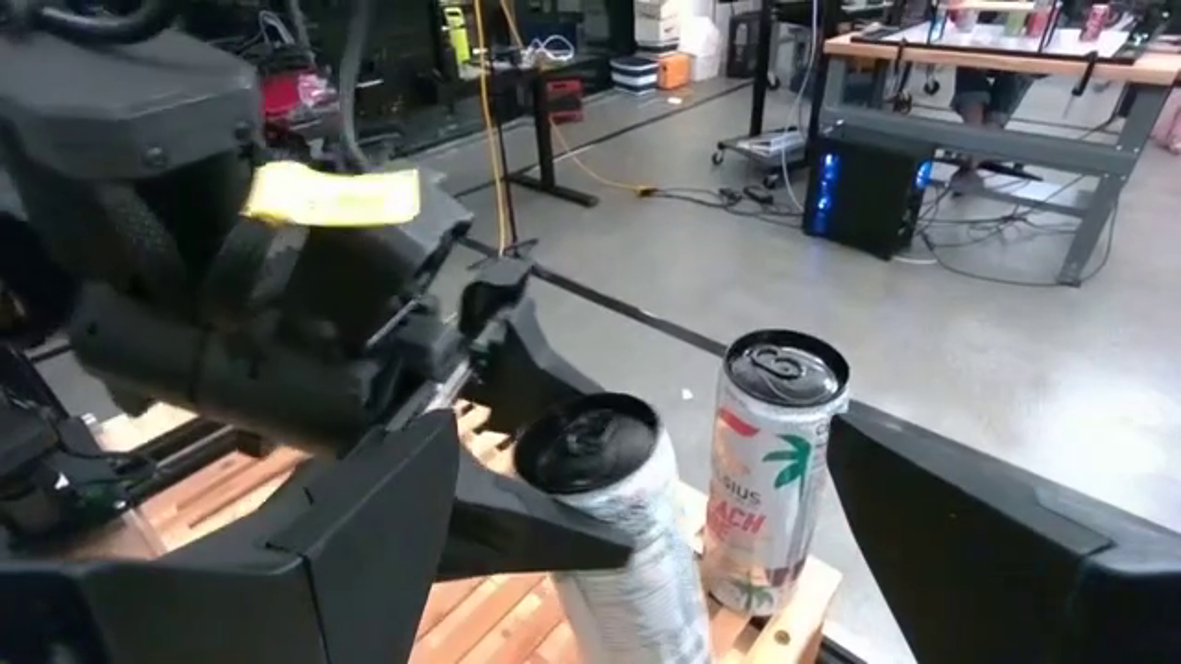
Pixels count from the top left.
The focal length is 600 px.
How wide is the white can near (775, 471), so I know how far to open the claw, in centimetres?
Probably around 5 cm.
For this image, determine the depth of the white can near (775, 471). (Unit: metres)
I'd estimate 0.26 m.
